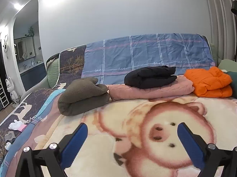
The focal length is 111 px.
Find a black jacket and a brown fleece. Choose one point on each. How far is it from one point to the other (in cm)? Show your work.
Black jacket: at (150, 77), depth ≈ 50.7 cm
Brown fleece: at (83, 96), depth ≈ 46.2 cm
Difference across the image ≈ 31.3 cm
Depth difference = 50.7 - 46.2 = 4.5 cm
Distance = sqrt(difference across the image^2 + depth difference^2) = sqrt(31.3^2 + 4.5^2) = 31.6 cm
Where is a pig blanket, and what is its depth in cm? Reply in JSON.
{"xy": [114, 166], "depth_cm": 24.1}
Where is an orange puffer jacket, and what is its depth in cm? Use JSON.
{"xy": [210, 82], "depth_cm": 41.8}
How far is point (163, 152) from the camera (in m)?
0.27
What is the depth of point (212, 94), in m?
0.42
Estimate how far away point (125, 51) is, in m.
1.10
